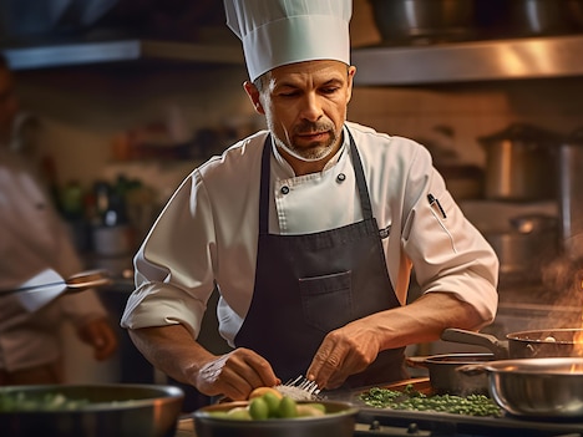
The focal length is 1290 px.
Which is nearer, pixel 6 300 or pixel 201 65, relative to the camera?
pixel 6 300

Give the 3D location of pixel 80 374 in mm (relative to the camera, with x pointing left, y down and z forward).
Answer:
(854, 630, 5231)

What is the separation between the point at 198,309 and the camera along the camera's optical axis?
284 cm

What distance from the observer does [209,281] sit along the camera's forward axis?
9.31 ft

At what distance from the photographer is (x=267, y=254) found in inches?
110

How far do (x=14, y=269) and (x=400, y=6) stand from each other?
157cm

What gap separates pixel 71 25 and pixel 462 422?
3.51m

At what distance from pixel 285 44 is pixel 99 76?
9.93ft

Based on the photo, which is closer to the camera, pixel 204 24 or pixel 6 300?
pixel 6 300

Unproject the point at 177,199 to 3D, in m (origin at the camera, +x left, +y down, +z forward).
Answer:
(0.25, -0.04, 2.88)

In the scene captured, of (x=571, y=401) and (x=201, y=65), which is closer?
(x=571, y=401)

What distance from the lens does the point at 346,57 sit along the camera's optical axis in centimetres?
279

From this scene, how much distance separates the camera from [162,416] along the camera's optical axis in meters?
1.81

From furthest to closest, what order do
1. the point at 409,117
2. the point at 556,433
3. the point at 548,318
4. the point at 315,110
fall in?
the point at 409,117 → the point at 548,318 → the point at 315,110 → the point at 556,433

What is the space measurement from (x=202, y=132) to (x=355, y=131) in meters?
2.65

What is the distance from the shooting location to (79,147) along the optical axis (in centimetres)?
568

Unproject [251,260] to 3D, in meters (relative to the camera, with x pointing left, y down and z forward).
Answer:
(0.09, 0.09, 2.81)

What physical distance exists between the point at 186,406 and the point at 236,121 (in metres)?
1.38

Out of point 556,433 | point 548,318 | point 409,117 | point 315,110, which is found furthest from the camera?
point 409,117

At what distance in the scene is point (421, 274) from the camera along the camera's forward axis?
110 inches

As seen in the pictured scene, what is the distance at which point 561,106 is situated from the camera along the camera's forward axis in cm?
457

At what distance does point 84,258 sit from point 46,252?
988 mm

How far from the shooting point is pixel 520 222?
4.48m
